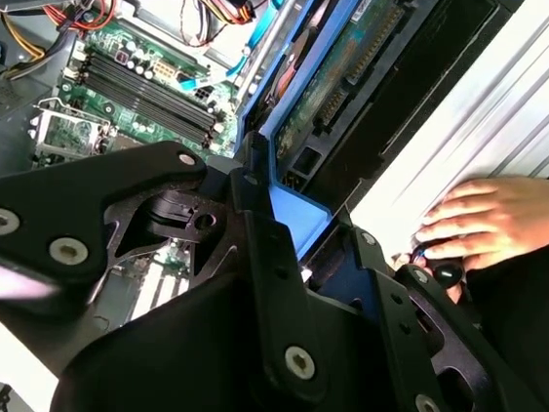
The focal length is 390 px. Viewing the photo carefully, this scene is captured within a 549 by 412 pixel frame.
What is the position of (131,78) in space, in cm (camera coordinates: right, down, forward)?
(-13.7, -12.2, 36.2)

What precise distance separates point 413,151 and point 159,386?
0.426 meters

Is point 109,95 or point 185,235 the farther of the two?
point 109,95

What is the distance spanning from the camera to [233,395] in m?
0.062

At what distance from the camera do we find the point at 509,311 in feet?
1.998

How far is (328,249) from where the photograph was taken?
0.446ft

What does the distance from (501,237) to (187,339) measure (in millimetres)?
443

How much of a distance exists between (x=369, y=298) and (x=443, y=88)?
69 millimetres

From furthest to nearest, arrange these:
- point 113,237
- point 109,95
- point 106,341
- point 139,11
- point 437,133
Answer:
point 437,133 > point 109,95 > point 139,11 > point 113,237 > point 106,341

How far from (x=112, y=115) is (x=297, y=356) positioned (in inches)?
15.05

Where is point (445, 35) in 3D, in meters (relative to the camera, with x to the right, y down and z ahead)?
(0.050, -0.050, 0.114)

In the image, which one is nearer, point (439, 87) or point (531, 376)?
point (439, 87)

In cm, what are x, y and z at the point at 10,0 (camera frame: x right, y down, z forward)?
(-15.8, -12.3, 22.2)

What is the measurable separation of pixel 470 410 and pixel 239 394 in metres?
0.063

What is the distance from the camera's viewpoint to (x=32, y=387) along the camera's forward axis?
0.212 ft

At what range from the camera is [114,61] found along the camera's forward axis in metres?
0.357

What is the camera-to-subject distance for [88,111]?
0.385 meters

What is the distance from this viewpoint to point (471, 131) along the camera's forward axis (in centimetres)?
42.5

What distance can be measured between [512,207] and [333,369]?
0.431 metres

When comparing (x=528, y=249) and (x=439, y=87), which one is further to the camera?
(x=528, y=249)

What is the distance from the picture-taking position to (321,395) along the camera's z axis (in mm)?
63

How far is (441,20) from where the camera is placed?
0.113 metres

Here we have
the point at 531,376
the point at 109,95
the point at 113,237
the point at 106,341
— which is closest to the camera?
the point at 106,341
